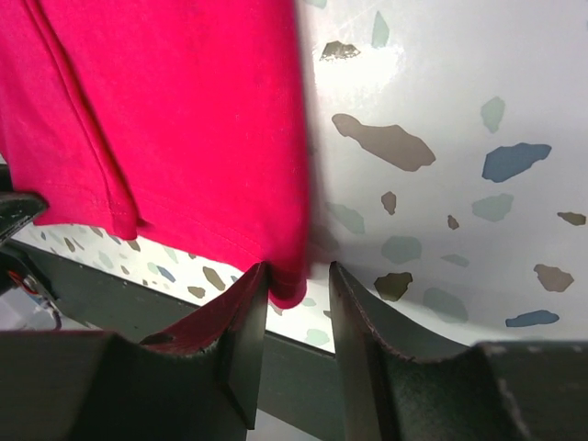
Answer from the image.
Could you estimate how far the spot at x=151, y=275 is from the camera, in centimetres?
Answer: 25.5
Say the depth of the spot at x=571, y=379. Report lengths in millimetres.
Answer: 31
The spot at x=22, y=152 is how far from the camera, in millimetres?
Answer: 198
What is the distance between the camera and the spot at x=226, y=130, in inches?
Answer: 4.9
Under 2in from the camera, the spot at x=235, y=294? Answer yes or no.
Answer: No.
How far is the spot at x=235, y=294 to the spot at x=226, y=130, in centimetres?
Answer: 5.7
